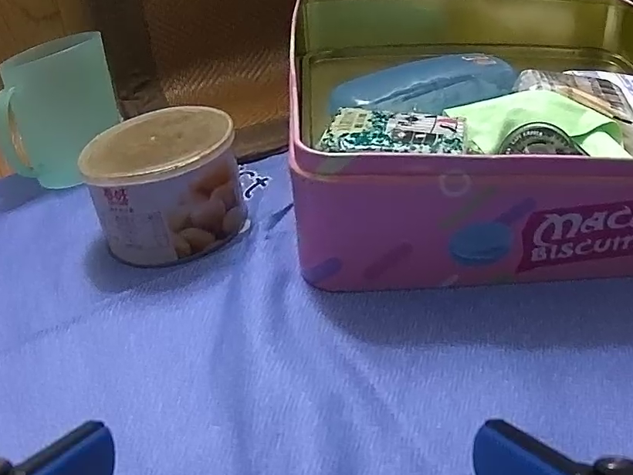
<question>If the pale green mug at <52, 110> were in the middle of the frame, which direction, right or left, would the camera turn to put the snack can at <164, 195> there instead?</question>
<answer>Right</answer>
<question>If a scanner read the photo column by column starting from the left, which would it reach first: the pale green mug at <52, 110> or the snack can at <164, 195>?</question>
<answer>The pale green mug</answer>
